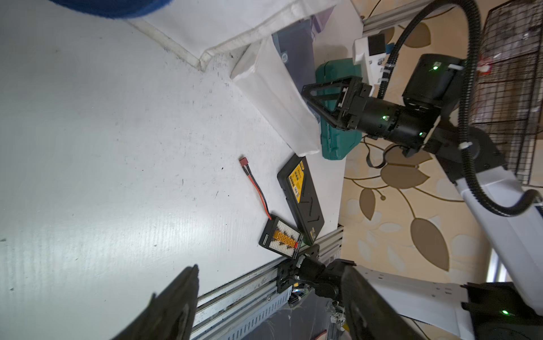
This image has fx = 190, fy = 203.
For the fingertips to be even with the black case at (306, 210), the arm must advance 32 centimeters.
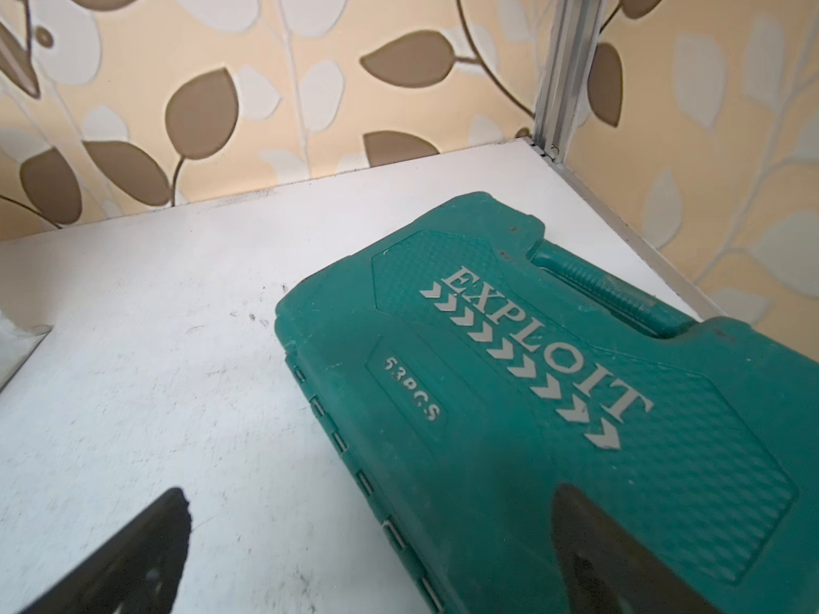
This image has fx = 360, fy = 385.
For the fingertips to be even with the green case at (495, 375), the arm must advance 8 centimeters.
